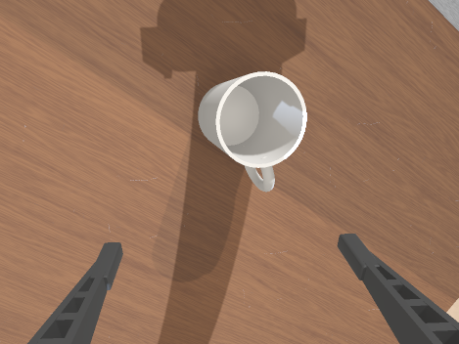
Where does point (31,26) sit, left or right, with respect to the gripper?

The answer is left.

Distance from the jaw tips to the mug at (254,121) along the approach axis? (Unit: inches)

9.1 inches in the pointing direction.

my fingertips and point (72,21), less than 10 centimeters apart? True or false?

false

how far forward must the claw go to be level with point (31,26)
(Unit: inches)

Point (31,26) is 8.9 inches ahead.

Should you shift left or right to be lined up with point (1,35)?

It's left for point (1,35).

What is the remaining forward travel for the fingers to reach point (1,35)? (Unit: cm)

22.1 centimeters along the approach axis.

